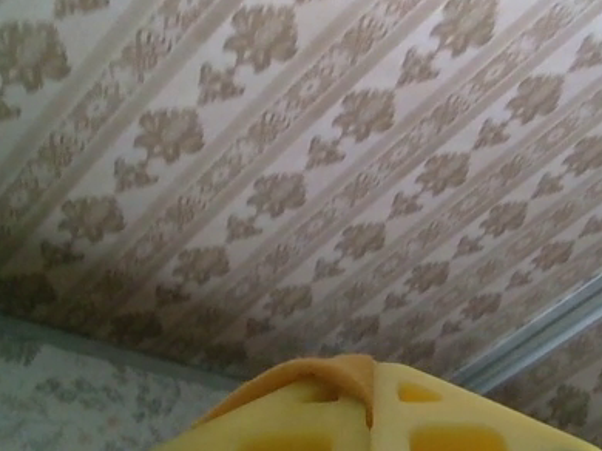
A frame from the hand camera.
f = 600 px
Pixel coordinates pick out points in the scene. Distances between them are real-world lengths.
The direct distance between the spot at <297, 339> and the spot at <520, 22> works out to 532mm.
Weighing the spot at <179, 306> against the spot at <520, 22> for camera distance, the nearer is the spot at <520, 22>.
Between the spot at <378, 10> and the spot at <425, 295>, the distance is 467mm.
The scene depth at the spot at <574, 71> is 616mm.
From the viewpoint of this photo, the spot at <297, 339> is 883mm away.
